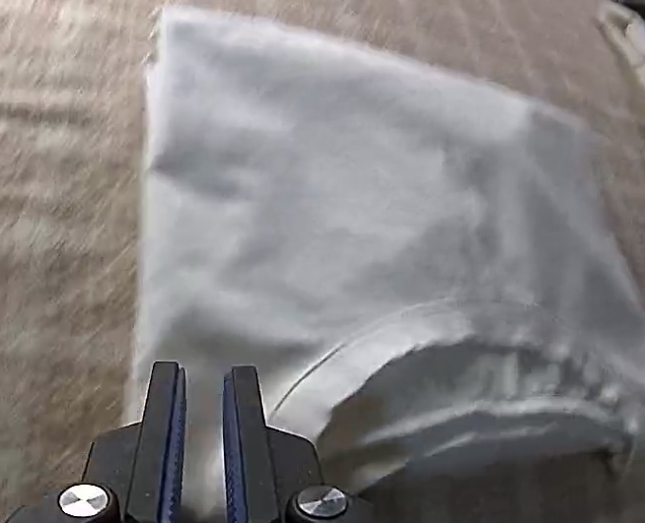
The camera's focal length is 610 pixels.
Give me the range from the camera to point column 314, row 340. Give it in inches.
7.5 in

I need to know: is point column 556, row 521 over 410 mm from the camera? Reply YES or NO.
NO

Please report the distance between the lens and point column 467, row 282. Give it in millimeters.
225 mm

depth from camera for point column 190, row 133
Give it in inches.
8.3 in

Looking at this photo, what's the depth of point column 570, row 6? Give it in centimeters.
50.9 cm

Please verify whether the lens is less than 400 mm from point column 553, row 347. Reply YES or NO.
YES

